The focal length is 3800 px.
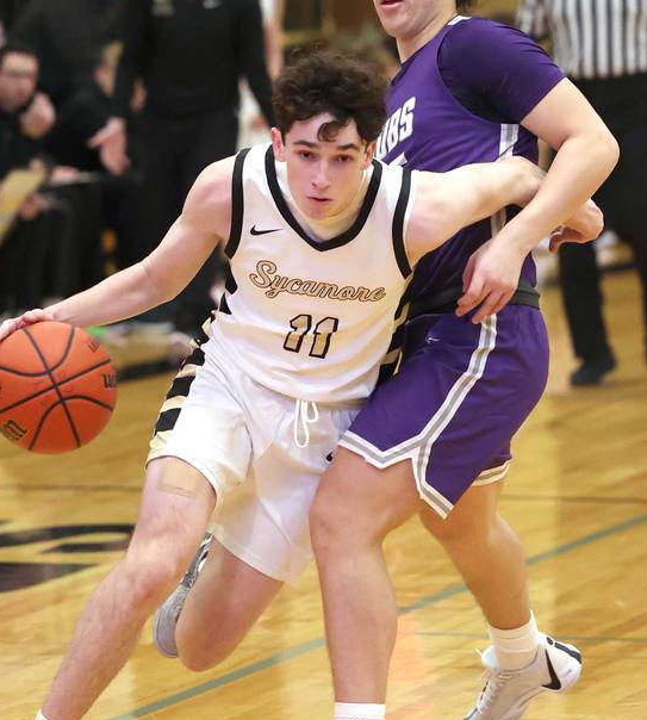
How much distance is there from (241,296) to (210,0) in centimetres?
1022

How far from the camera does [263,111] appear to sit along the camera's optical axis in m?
17.3

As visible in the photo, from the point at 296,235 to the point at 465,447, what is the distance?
0.50m

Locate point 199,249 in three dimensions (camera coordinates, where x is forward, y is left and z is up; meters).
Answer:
(6.82, 0.22, 0.20)

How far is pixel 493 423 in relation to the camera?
6.83 meters

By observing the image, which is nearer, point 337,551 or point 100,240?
point 337,551

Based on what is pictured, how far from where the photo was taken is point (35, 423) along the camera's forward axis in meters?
7.19

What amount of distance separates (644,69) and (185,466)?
908cm

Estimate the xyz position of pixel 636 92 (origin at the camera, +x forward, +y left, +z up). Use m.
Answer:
(15.46, -1.28, 1.09)

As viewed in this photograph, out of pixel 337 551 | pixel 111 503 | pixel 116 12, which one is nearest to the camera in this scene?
pixel 337 551

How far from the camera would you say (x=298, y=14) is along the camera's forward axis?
106ft

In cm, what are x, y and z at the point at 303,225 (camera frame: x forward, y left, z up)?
(665, 4, 23)

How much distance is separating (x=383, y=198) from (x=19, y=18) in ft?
59.1

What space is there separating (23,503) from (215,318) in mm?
4799

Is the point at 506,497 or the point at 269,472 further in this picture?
the point at 506,497

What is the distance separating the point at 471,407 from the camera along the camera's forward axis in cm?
678

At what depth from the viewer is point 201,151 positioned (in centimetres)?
1681

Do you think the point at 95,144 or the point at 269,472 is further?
the point at 95,144

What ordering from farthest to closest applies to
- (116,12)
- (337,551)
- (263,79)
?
(116,12), (263,79), (337,551)

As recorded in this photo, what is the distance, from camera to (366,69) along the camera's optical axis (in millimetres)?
6499

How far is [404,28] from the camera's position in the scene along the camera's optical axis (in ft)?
23.4

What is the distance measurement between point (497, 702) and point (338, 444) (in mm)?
892

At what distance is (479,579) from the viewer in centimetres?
728
